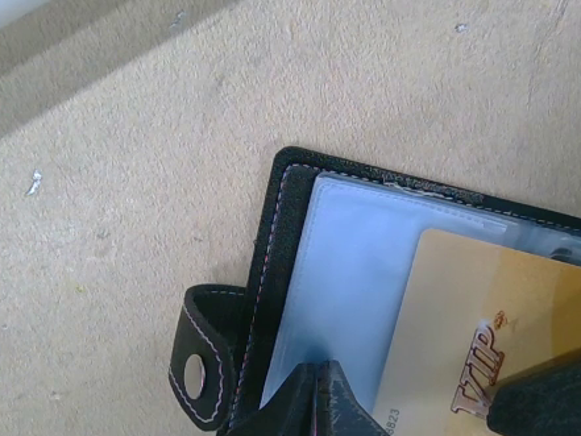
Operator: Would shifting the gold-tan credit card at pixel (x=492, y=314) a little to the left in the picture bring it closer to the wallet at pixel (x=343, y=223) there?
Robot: yes
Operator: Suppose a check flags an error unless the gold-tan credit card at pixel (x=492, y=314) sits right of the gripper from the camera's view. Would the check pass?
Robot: yes
